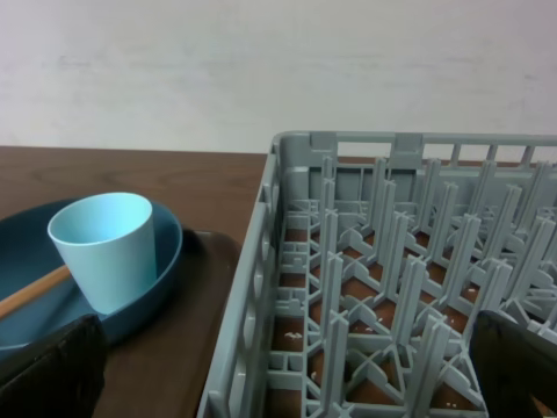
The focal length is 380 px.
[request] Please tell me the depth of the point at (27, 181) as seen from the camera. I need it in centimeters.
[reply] 54.7 cm
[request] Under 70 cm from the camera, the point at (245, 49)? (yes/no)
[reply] yes
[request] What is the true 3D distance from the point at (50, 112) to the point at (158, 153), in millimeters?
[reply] 195 mm
